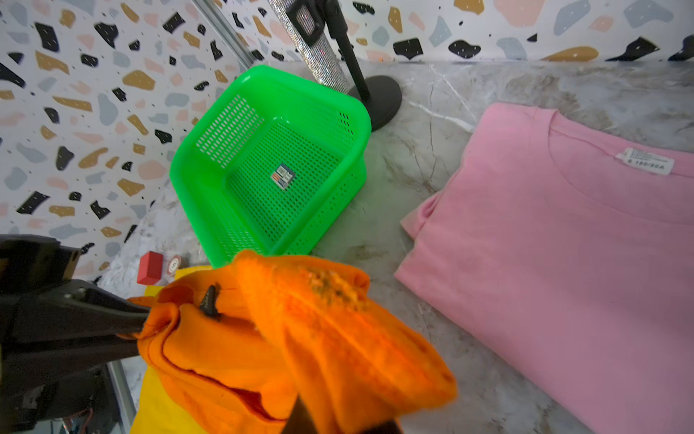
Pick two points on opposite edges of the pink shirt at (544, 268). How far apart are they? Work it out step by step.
Actual size ≈ 27.5 cm
Edge pixels: (544, 109), (544, 390)
Size in pixels = 390 - 109 = 281 px
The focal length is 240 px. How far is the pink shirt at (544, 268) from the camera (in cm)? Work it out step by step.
Distance = focal length · actual size / size in pixels = 240 · 27.5 / 281 = 23.5 cm
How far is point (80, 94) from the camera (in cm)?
53.5
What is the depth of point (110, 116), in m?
0.579
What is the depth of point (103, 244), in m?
0.643
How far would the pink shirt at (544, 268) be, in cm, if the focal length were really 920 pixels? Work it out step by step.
Distance = focal length · actual size / size in pixels = 920 · 27.5 / 281 = 90.0 cm
